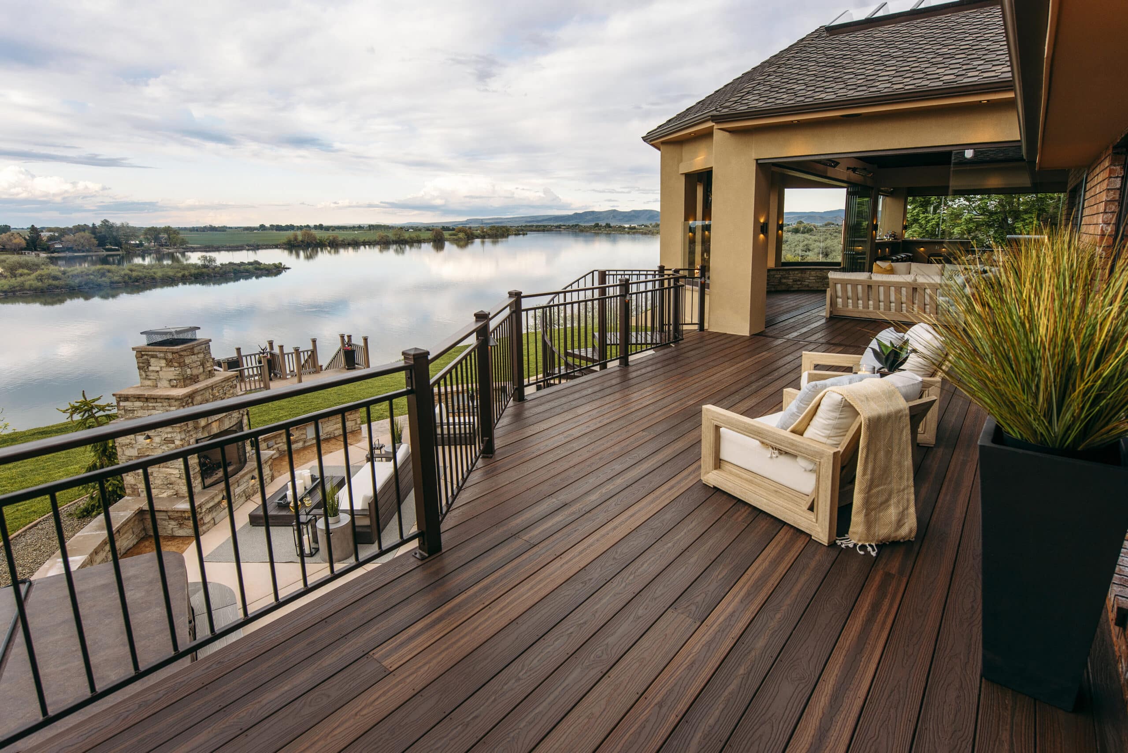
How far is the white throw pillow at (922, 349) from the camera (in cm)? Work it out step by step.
Edge pixels: (923, 322), (923, 377)
Real span ≈ 40.1 cm
Span in the image = 377 − 322 = 55 px
Focal length ≈ 520 px
Depth = focal length × real span / span in the image = 520 × 40.1 / 55 = 379.1 cm
